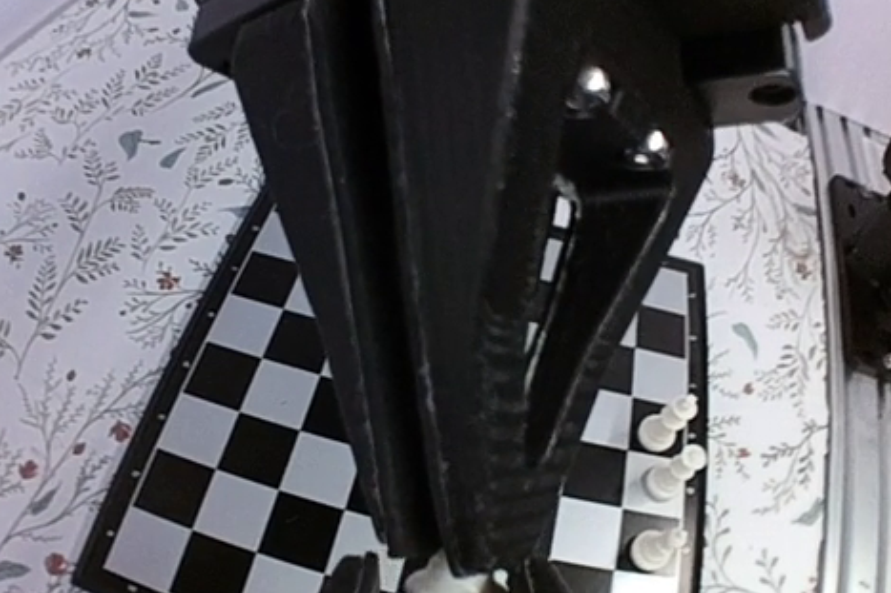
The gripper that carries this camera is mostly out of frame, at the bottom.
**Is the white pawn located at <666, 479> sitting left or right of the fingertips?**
right

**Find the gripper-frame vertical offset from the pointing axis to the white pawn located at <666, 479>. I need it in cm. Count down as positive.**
14.0

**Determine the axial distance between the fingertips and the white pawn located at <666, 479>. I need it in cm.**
15.5

